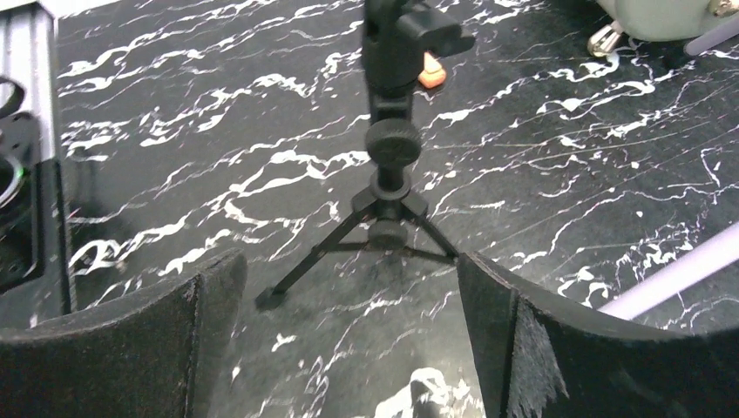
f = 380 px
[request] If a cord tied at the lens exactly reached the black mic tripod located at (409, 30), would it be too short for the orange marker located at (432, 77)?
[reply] yes
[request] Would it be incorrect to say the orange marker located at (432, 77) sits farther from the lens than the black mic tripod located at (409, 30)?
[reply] no
